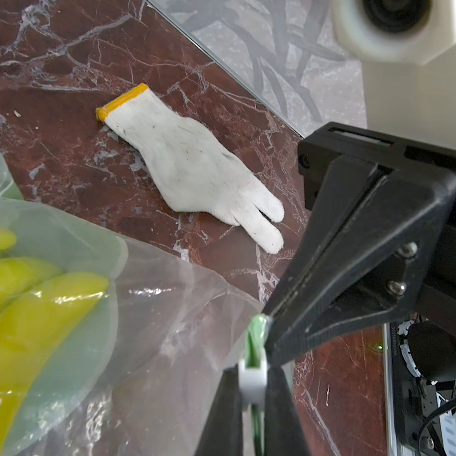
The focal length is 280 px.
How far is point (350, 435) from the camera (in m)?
0.267
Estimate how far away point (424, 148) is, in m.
0.119
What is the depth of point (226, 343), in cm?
23.6
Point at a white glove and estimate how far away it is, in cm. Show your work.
Location: (203, 181)
Edges: (119, 97), (274, 253)
Apparent span = √((274 - 119)² + (253 - 97)²) = 220 px
True span ≈ 21.0 cm
Depth = focal length · true span / apparent span = 280 · 21.0 / 220 = 26.7 cm
